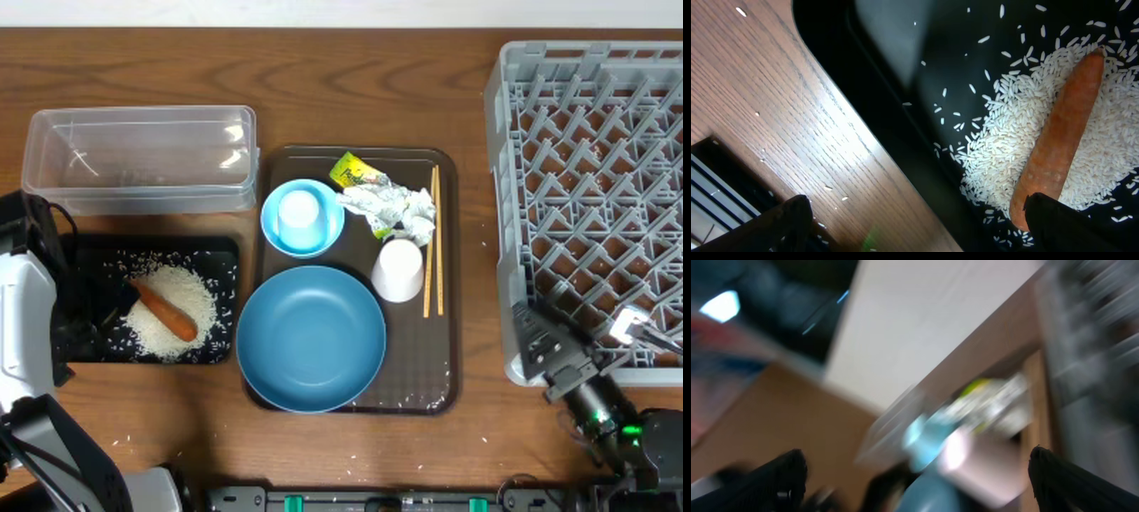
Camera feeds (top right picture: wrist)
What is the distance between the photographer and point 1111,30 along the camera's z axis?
127 mm

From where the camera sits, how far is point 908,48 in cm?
14.4

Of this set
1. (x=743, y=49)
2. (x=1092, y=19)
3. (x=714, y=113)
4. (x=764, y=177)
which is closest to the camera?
(x=1092, y=19)

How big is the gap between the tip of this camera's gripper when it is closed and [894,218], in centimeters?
13.3

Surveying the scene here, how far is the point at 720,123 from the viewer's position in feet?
0.621

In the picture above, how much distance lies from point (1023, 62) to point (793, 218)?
5.68 inches

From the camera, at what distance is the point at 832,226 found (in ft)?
0.753

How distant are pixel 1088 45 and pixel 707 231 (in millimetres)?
377

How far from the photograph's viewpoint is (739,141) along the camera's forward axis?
19.5 centimetres

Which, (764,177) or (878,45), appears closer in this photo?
(878,45)

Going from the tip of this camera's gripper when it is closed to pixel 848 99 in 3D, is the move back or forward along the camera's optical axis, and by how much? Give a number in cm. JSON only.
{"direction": "forward", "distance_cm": 2.5}

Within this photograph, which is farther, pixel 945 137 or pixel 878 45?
pixel 945 137

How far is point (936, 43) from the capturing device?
0.140 metres

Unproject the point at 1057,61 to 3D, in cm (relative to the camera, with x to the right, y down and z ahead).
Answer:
(8.5, -3.9, 13.6)

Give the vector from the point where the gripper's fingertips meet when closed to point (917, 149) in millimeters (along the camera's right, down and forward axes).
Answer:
(1, -18, 67)

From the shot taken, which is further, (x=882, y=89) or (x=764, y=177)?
(x=764, y=177)

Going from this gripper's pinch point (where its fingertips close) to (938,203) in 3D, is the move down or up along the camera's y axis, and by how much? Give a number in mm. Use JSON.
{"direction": "down", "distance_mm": 20}

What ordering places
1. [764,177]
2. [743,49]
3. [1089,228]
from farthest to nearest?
[764,177]
[743,49]
[1089,228]

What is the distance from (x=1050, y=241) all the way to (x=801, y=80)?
172 mm

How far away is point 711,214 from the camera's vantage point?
0.212 meters

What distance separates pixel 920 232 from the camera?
0.719 feet

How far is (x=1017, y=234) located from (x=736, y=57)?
0.266 meters

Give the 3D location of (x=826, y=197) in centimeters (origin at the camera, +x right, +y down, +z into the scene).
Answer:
(-8.6, 6.7, 21.4)

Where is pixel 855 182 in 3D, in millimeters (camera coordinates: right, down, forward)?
(-55, 50, 202)

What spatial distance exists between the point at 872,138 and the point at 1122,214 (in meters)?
0.209

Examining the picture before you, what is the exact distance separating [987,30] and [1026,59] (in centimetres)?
3.0

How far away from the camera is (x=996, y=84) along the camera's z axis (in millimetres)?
147
